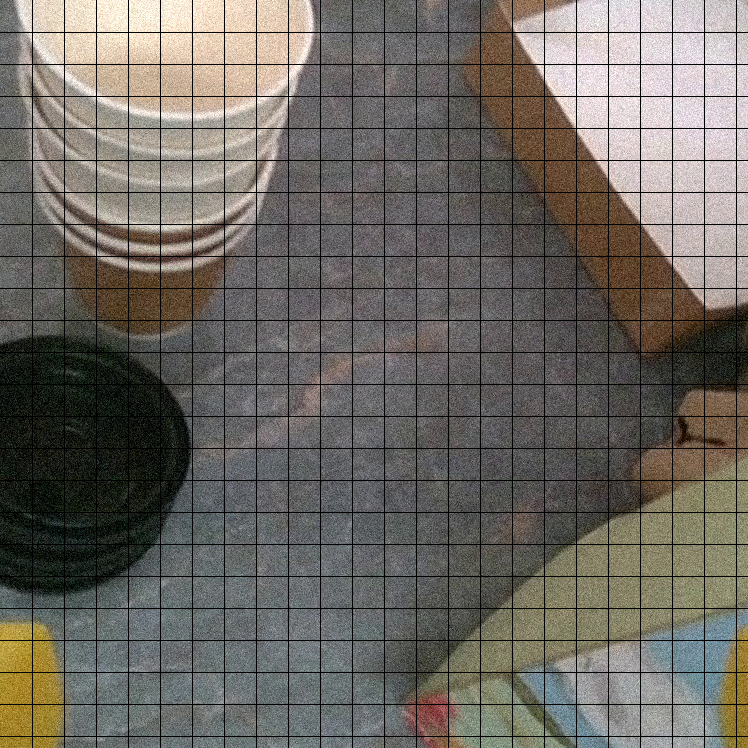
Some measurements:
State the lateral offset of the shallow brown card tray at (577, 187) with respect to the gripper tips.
right by 0.099m

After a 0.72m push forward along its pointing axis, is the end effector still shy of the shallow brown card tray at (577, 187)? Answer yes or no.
no

